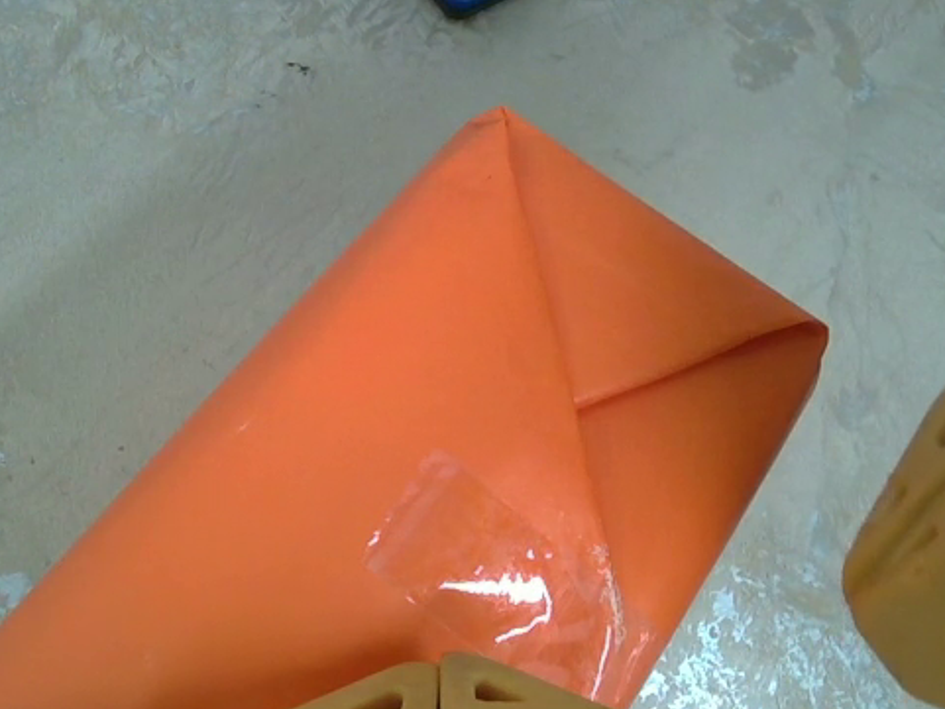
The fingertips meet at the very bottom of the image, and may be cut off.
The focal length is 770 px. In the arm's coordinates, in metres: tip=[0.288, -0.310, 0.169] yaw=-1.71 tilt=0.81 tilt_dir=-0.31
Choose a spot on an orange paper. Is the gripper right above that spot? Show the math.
Orange paper: at (529, 391)
Going straight down, the gripper lands at: (345, 686)
Error right in the image ≈ 0.013 m
Error up in the image ≈ 0.038 m
Image right, in the arm's axes = (cos(yaw), sin(yaw)) = (cos(-1.71), sin(-1.71)) = (-0.139, -0.990)
Image up, in the arm's axes = (-sin(yaw), cos(yaw)) = (0.990, -0.139)
Move = error right × image right + error up × image up = 0.013 × (-0.139, -0.990) + 0.038 × (0.990, -0.139) = (0.036, -0.018) m
Target = tip + move = (0.288, -0.310) + (0.036, -0.018) = (0.324, -0.328) m
Distance to move = √(0.036² + (-0.018)²) = 0.040 m
Lined up (within 0.02 m)? 0.040 ≥ 0.02, so no
